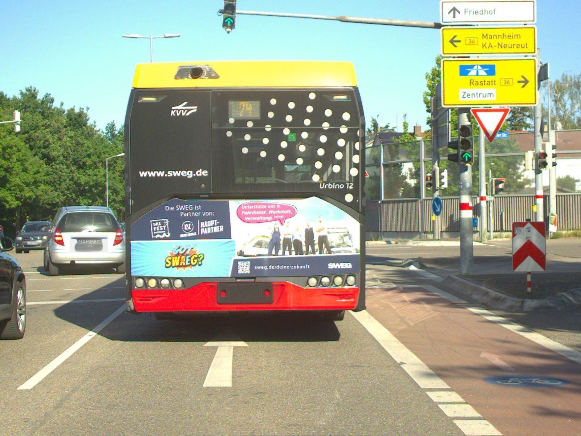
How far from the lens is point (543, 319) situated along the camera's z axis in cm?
1671

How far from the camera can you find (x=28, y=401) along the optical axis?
31.8 feet

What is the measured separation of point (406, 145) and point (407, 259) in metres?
37.4

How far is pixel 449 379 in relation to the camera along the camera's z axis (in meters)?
11.0

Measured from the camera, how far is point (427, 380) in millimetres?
10960

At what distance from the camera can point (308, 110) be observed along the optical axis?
12.8m

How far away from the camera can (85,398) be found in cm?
982

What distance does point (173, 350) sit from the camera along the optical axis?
13.0 m

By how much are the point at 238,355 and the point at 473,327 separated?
419 cm

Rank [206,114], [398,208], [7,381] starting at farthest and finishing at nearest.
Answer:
[398,208]
[206,114]
[7,381]

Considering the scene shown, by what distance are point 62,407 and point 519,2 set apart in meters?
18.8

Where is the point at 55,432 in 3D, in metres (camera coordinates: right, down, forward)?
(-1.59, 1.44, 8.43)

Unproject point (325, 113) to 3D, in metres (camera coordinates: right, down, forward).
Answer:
(0.36, -1.07, 12.78)

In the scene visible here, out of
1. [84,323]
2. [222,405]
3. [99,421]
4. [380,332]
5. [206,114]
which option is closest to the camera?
[99,421]

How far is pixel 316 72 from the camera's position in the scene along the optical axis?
12821 millimetres

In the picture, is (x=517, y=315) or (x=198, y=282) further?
(x=517, y=315)

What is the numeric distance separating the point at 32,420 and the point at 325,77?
17.6ft

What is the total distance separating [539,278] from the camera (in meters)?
19.0

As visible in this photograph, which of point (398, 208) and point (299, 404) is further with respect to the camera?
point (398, 208)

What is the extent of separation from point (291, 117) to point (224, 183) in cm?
96

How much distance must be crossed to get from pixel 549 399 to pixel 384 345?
3.74 meters

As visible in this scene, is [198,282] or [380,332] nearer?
[198,282]

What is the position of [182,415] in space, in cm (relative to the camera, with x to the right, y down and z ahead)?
(-79, 144, 911)
